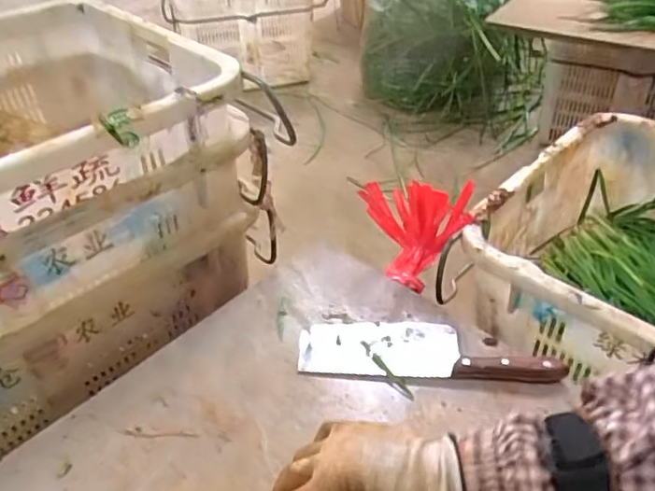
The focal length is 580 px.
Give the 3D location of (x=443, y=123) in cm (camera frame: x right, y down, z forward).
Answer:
(34.2, -36.0, 170.1)

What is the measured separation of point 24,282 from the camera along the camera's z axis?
1.951ft

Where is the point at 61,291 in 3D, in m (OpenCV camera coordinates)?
(-0.294, 0.051, 0.635)

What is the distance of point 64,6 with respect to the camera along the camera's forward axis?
86.8 centimetres

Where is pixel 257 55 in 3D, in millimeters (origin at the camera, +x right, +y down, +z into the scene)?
(-216, -586, 1774)

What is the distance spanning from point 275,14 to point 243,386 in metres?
1.355

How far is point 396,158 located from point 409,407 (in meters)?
1.053

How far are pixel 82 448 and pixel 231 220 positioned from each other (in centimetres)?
31.9

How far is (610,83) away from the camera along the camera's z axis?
1395 millimetres

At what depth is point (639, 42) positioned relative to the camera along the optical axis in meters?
1.191

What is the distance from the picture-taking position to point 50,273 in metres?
0.614

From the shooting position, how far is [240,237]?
76.8 centimetres

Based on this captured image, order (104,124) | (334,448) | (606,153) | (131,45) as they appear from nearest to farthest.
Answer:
(334,448)
(104,124)
(131,45)
(606,153)

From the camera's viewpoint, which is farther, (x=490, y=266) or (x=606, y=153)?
(x=606, y=153)

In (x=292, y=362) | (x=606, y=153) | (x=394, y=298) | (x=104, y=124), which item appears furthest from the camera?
(x=606, y=153)

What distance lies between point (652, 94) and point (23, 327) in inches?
55.51

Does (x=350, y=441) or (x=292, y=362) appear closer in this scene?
(x=350, y=441)

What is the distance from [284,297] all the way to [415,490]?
387 mm

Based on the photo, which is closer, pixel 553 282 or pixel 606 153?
pixel 553 282

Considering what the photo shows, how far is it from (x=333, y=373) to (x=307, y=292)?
0.131 metres

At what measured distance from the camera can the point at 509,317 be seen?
74.7 centimetres

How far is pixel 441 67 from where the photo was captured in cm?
166.2

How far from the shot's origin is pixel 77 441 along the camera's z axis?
0.573 metres
